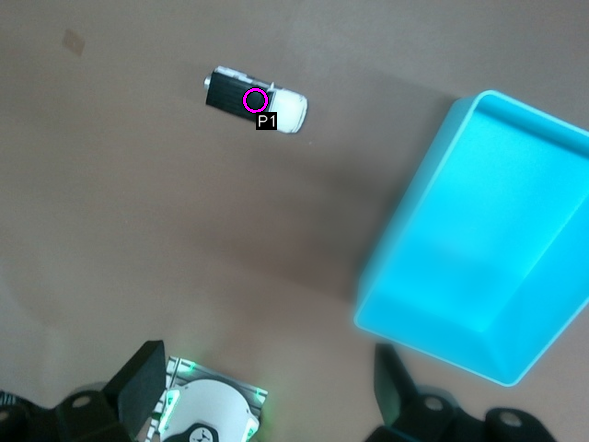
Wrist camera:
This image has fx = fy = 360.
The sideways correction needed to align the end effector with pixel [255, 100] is 1.5 inches to the left.
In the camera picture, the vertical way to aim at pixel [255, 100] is up.
